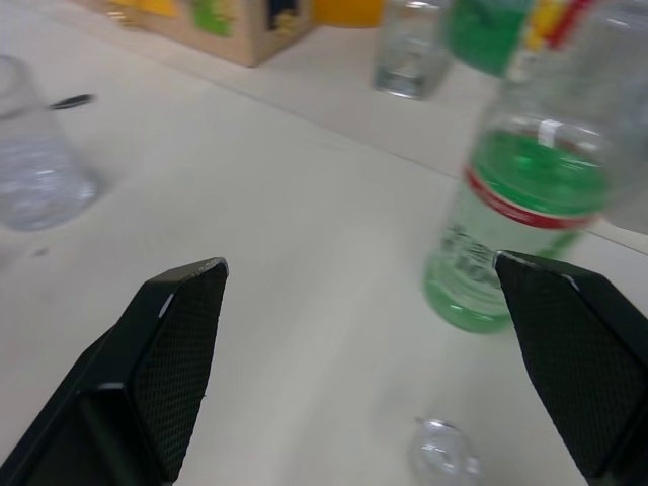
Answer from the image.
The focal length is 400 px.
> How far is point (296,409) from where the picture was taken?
It's 0.205 m away.
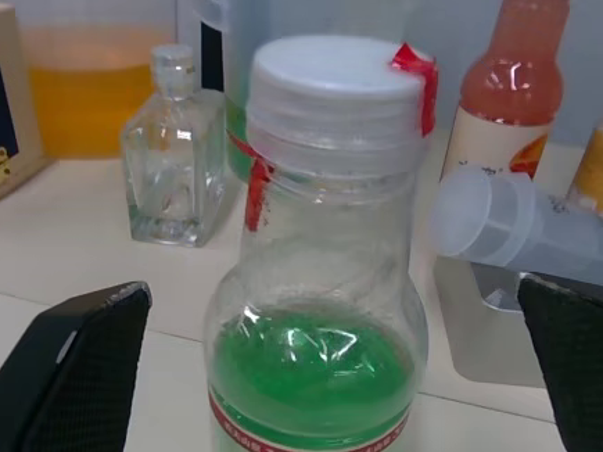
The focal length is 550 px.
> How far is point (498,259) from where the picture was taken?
It's 0.287 m away.
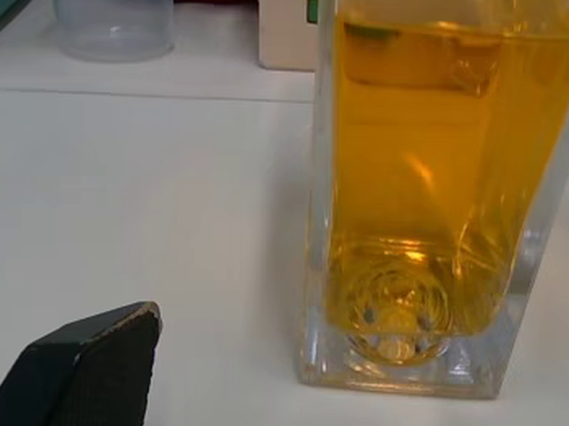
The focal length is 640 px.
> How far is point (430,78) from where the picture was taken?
It's 0.132 m away.
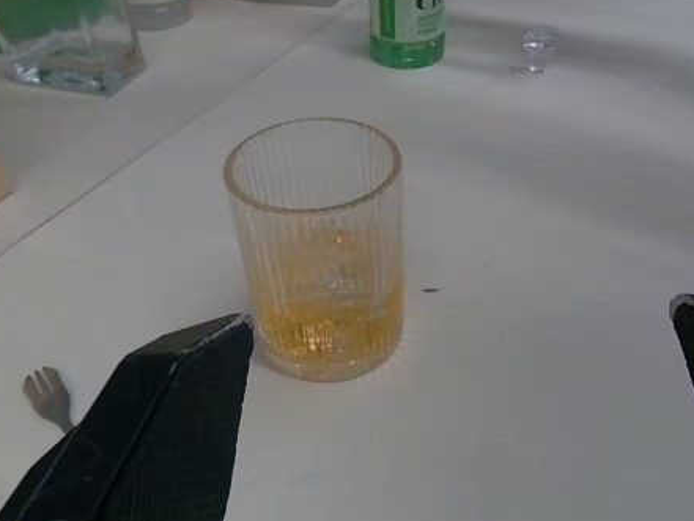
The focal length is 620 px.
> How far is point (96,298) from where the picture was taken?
It's 0.330 m away.
